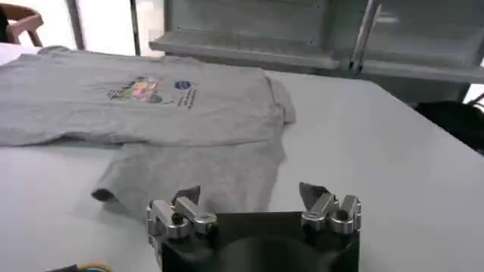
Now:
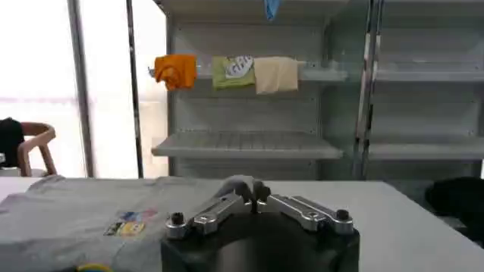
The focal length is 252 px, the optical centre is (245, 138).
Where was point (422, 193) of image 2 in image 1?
hidden
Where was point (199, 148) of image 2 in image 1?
[198, 45]
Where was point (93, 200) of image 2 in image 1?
[103, 67]
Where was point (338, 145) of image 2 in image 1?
[336, 57]
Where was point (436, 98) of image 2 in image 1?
[446, 18]
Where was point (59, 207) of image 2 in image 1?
[72, 68]
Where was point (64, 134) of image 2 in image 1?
[51, 23]
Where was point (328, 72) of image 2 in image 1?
out of view
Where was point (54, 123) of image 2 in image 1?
[38, 9]
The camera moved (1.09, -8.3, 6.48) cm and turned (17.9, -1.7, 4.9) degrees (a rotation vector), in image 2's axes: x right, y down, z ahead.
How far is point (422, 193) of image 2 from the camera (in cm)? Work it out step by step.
Match in image 1: hidden, so can't triangulate
Depth by eye ≈ 153.3 cm
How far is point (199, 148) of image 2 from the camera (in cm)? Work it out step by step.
Match in image 1: (198, 45)
Lens distortion: small
Without the rotation = (198, 45) rotated by (-17.9, 1.7, -4.9) degrees = (204, 131)
Disparity in y = 131 - 148 = -17 px
Pixels from centre = 131 - 138 = -7 px
Depth = (focal length * move down - pixels from centre * move ahead) / disparity = (252 * (-8.3) - (-7) * 6.48) / (-17) = (-2091.6 - (-45.36)) / (-17) = -2046.24 / (-17) = 120.4 cm
